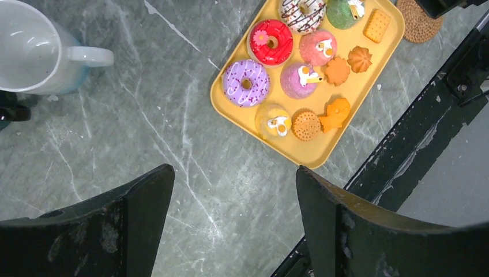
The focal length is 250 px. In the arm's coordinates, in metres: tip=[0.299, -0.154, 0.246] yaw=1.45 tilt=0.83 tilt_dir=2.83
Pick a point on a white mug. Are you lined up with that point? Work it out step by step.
White mug: pixel (29, 49)
Going straight down, the gripper lands at: (207, 139)
Error right in the image ≈ -0.222 m
Error up in the image ≈ 0.114 m
Image right, in the arm's axes = (cos(yaw), sin(yaw)) = (cos(1.45), sin(1.45)) = (0.121, 0.993)
Image up, in the arm's axes = (-sin(yaw), cos(yaw)) = (-0.993, 0.121)
Move = error right × image right + error up × image up = -0.222 × (0.121, 0.993) + 0.114 × (-0.993, 0.121) = (-0.140, -0.207) m
New position = tip + move = (0.299, -0.154) + (-0.140, -0.207) = (0.159, -0.361) m
Length of the move = √((-0.140)² + (-0.207)²) = 0.250 m
Lined up (within 0.02 m)? 0.250 ≥ 0.02, so no
